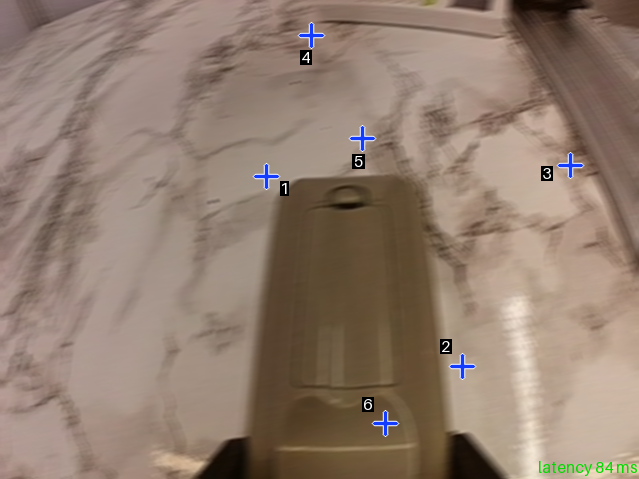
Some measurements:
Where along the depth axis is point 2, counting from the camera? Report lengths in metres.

~0.108 m

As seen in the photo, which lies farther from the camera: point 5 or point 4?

Point 4

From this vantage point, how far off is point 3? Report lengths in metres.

~0.149 m

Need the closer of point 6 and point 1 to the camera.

Point 6

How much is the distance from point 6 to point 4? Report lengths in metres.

~0.256 m

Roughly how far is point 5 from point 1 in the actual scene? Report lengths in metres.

~0.046 m

